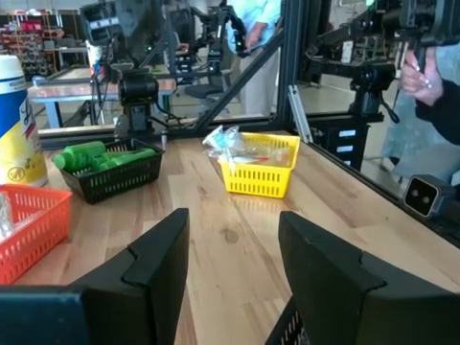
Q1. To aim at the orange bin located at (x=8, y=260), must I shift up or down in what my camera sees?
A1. down

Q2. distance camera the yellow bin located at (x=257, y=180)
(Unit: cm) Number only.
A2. 46.4

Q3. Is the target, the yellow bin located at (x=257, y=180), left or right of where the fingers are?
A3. right

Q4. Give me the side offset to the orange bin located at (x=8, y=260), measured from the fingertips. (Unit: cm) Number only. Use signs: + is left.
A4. 21.2

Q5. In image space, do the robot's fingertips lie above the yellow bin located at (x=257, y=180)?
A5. no

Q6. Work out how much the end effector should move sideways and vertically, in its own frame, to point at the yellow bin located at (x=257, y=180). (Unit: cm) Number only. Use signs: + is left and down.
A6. -6.3, 11.1

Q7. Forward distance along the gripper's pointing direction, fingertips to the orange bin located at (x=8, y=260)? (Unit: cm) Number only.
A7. 16.5

